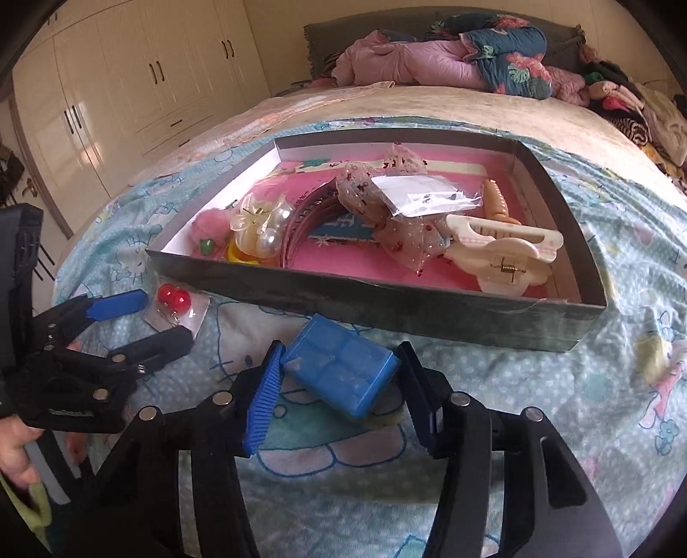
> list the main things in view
tray of hair accessories, blue block, small bag with red balls, bed, bedding, clothes pile, wardrobe, grippers, part of a hand
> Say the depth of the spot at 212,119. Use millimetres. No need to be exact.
1867 millimetres
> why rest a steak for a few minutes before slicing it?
so it keeps more of its juices
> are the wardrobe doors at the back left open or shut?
shut
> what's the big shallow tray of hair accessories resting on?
the bed, on a light blue patterned cover
